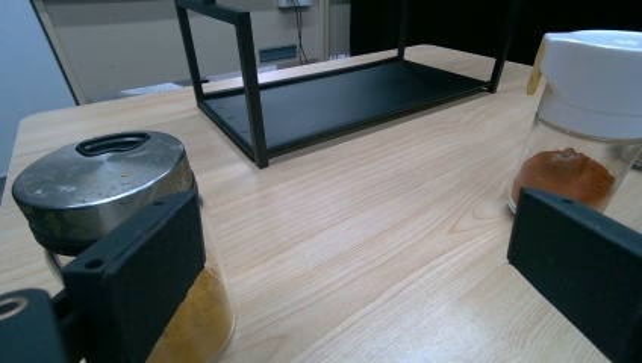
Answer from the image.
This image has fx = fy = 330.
Taking depth into account, the point at x=238, y=162 and the point at x=233, y=108 are 5.6 inches apart.
From where the picture was taken, the point at x=595, y=294 is about 2.8 inches away.
The estimated depth of the point at x=0, y=212 from the camera is 13.4 inches.
The estimated distance from the point at x=0, y=212 to the point at x=501, y=310 is 18.8 inches.
The camera sees the point at x=450, y=217 at a depth of 12.4 inches.
Of the point at x=238, y=162 and the point at x=255, y=251, the one in front from the camera's view is the point at x=255, y=251.
